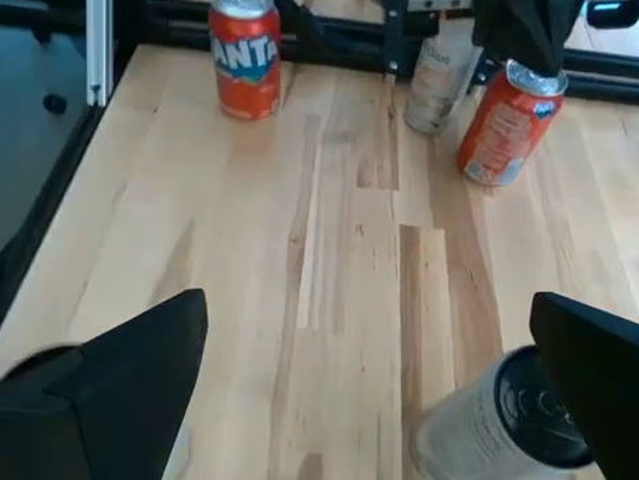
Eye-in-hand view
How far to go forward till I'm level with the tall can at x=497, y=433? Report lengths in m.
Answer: About 0.06m, forward only.
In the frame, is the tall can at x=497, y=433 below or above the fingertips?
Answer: The tall can at x=497, y=433 appears below the fingertips in the frame.
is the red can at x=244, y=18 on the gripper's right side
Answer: no
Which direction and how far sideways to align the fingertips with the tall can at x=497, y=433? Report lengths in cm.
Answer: Close to 6cm right.
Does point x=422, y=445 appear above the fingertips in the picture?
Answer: No.
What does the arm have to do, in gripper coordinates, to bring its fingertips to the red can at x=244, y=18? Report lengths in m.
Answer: It's 0.09m left, 0.09m up and 0.33m forward in the gripper's frame.
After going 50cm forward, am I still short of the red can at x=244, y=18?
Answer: no
